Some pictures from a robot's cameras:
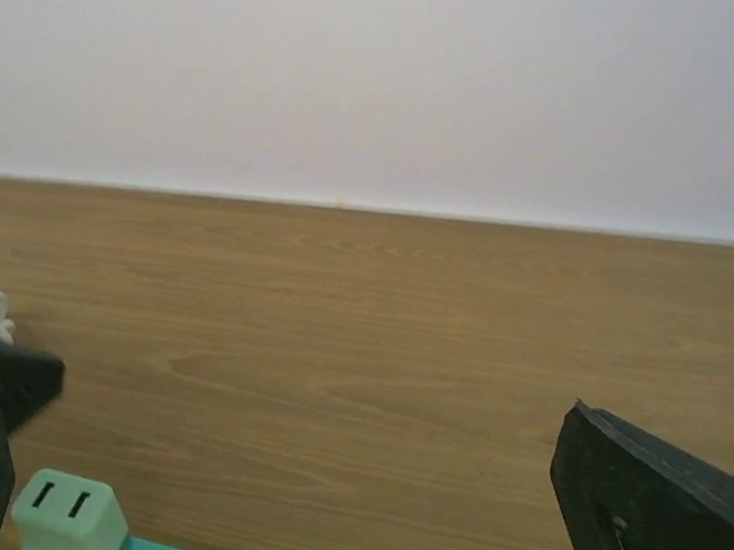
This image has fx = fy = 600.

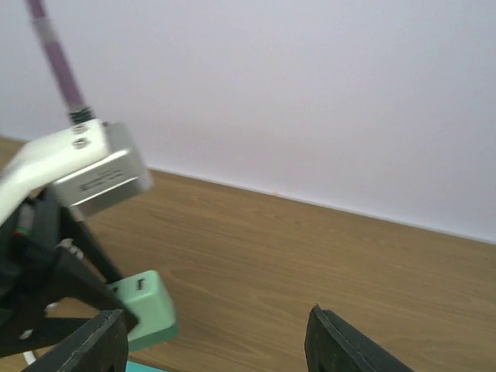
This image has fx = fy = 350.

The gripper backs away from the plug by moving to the right.
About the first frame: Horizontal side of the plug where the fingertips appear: right
